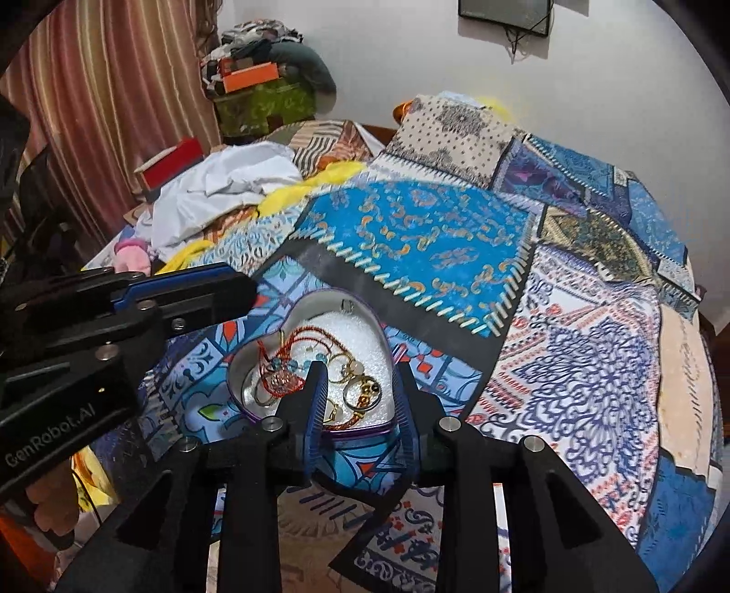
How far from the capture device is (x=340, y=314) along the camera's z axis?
0.194 meters

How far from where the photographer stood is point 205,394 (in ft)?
0.560

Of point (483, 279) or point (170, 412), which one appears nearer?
point (170, 412)

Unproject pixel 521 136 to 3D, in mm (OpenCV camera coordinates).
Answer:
(367, -367, 466)

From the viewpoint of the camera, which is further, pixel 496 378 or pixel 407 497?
pixel 496 378

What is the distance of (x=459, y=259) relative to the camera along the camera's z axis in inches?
9.43

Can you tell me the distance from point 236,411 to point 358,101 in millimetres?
1677

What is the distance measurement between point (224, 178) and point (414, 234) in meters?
0.583

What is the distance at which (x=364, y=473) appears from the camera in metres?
0.136

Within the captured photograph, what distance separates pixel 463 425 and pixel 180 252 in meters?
0.595

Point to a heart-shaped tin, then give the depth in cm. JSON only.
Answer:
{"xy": [356, 315], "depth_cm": 19.0}

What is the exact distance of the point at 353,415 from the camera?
144 mm

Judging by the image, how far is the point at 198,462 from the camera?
0.057 metres

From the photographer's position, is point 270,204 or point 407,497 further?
point 270,204

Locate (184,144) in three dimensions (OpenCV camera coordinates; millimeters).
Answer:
(-669, -615, 827)

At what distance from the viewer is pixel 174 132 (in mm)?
1180

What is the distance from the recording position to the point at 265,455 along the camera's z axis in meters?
0.063

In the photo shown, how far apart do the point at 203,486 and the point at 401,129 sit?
24.61 inches
